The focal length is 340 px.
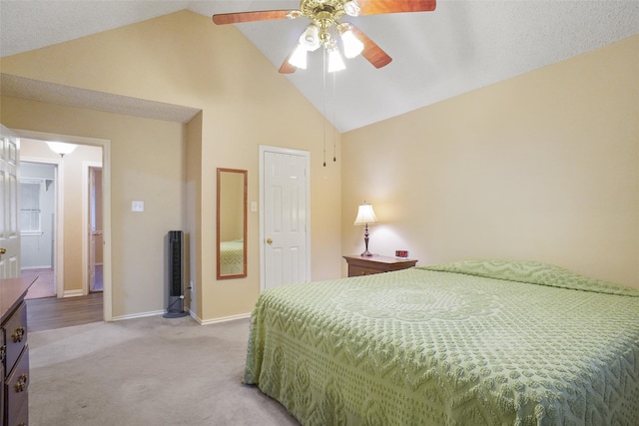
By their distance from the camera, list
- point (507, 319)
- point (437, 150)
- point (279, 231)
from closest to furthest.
1. point (507, 319)
2. point (437, 150)
3. point (279, 231)

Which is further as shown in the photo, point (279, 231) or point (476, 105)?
point (279, 231)

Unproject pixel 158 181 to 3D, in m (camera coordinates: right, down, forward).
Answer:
(-1.89, -0.37, 3.93)

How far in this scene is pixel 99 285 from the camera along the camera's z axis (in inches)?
211

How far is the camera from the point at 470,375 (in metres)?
1.03

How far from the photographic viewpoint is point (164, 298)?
397 cm

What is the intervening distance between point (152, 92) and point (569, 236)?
3875 mm

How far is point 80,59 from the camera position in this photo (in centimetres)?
300

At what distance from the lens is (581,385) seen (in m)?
0.97

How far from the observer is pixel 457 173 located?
129 inches

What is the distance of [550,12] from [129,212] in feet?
13.9

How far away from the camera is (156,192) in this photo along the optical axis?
3.92 m

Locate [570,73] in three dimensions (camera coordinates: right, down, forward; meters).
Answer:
(1.88, -1.05, 2.51)

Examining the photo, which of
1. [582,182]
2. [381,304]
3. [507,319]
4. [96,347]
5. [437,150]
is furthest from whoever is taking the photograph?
[437,150]

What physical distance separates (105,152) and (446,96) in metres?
3.63

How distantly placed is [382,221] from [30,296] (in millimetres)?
5017

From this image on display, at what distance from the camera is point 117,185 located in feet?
12.1

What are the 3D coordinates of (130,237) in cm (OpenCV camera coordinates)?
(-212, 28, 377)

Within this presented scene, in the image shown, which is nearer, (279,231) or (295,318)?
(295,318)

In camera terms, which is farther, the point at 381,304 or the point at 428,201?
the point at 428,201

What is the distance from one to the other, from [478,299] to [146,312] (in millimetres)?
3548

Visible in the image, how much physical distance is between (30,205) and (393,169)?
8201 mm

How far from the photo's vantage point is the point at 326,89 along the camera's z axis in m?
4.12
